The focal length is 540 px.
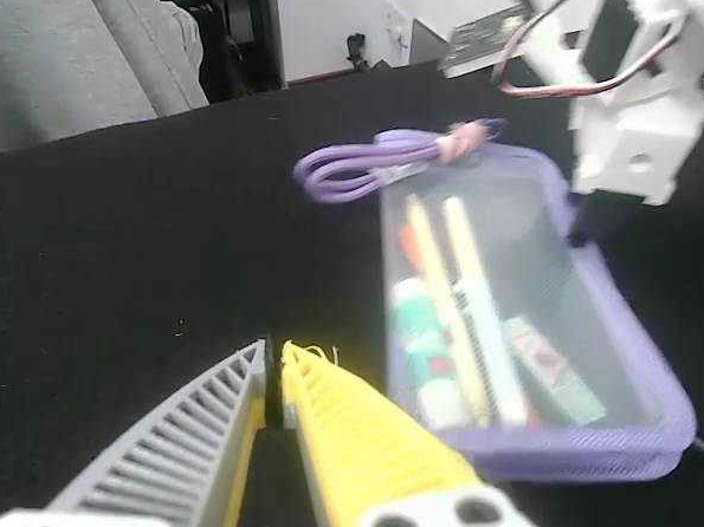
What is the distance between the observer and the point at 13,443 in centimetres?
23.9

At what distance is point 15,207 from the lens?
35.1cm

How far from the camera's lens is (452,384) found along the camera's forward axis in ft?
0.783

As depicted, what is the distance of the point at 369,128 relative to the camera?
40.1 cm

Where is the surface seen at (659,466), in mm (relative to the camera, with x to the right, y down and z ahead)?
(113, 75, 206)

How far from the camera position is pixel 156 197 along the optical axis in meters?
0.353

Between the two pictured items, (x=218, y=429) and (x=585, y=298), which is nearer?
(x=218, y=429)

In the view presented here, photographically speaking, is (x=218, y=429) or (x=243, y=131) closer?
(x=218, y=429)

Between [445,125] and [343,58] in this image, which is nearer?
[445,125]

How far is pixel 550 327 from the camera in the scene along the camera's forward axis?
0.846 ft

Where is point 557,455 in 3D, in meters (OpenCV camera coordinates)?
(0.075, 0.070, 0.203)

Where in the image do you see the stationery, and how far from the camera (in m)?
(471, 313), 0.263 m

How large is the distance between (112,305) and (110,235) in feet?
0.190

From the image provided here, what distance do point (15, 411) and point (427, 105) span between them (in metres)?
0.334

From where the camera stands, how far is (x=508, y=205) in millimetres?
318

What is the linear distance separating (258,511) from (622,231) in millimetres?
249

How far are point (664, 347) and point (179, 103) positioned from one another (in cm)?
44.8

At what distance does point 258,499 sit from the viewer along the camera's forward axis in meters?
0.221
